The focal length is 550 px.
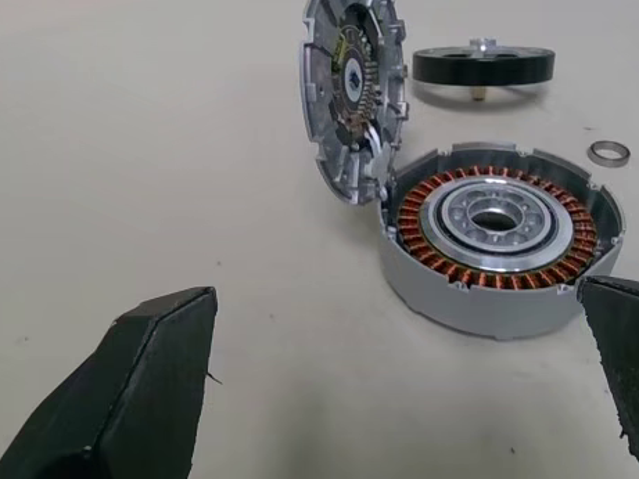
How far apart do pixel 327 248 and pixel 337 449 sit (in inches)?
3.22

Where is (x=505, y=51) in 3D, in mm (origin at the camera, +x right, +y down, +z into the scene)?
(98, -99, 288)

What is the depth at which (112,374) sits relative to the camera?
7.0cm

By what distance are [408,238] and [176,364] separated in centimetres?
11.9

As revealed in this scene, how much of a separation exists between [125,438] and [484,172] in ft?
0.589

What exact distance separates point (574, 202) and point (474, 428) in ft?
0.307

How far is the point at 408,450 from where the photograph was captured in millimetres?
150

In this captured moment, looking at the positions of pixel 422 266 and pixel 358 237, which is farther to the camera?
pixel 358 237

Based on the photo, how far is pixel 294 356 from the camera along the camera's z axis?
6.87 inches

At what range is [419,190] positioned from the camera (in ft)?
0.686

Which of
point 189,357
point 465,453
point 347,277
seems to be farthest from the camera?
point 347,277

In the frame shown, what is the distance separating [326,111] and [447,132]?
119 mm

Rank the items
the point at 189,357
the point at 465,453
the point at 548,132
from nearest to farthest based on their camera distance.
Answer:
1. the point at 189,357
2. the point at 465,453
3. the point at 548,132

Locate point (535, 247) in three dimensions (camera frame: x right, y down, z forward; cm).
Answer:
(7.2, 0.3, 18.1)

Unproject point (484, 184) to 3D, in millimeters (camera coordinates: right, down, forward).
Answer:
(62, -20, 205)

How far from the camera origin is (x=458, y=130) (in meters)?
0.268

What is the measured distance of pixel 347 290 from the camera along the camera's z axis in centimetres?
19.6

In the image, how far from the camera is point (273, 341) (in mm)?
179

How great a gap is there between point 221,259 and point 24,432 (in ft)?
0.479

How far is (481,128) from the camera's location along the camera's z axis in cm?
26.8

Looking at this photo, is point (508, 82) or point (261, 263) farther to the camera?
point (508, 82)

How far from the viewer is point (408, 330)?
0.182 m

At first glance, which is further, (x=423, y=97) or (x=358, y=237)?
(x=423, y=97)
